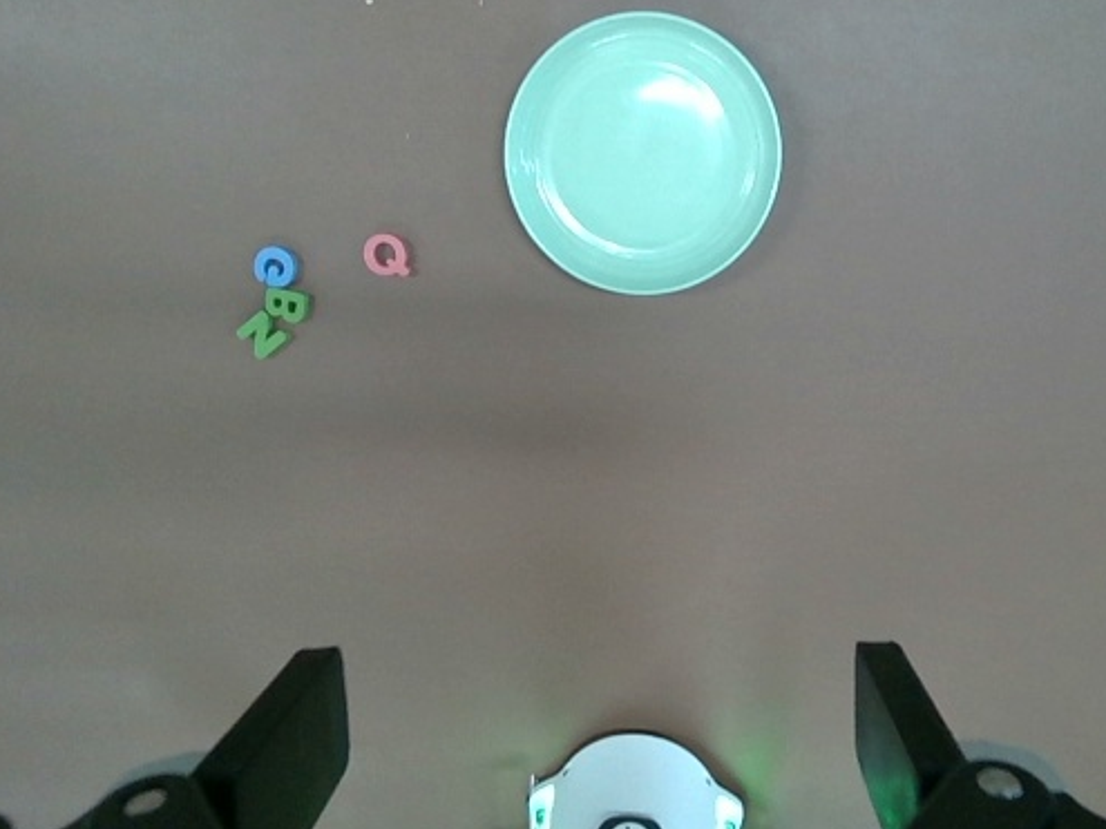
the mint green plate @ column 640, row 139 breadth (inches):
7.8
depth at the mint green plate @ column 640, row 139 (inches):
25.0
